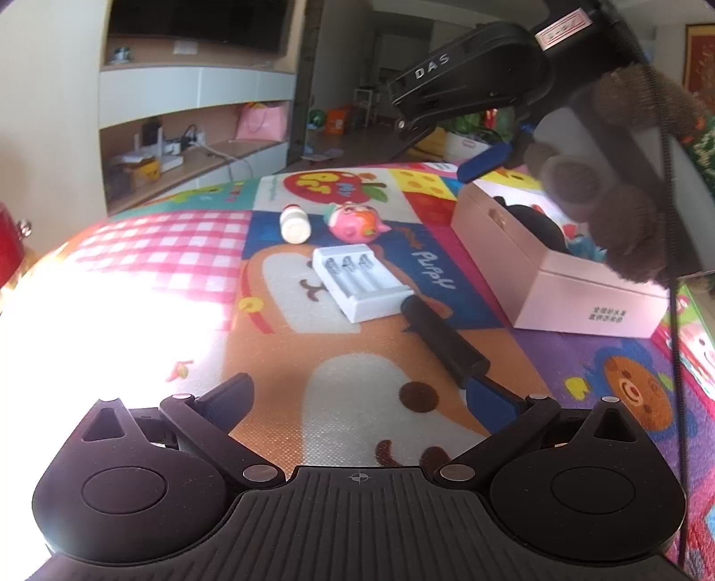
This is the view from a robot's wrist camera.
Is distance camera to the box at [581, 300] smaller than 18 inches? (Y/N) Y
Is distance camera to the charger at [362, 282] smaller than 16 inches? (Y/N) Y
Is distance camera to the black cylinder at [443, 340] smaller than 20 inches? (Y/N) Y
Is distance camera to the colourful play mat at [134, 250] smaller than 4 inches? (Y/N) N
